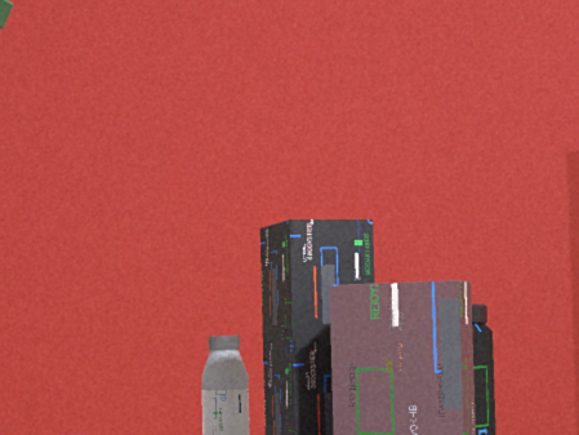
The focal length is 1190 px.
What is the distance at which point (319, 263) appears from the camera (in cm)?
88.7

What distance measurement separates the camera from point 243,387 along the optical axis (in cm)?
110.7

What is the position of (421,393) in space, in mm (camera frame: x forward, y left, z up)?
(788, -88, -117)

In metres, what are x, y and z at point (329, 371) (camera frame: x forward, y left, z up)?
(0.882, -0.030, -0.114)

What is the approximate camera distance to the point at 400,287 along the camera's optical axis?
79.9 cm

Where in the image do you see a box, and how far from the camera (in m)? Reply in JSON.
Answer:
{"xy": [404, 400], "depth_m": 0.792}

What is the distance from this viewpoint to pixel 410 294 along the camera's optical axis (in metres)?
0.796

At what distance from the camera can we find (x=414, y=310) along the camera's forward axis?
794mm

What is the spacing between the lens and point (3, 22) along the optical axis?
1.076 metres

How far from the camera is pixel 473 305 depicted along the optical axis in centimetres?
84.8

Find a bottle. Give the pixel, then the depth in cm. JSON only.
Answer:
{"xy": [225, 399], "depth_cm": 109.7}

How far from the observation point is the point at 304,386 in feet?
2.869
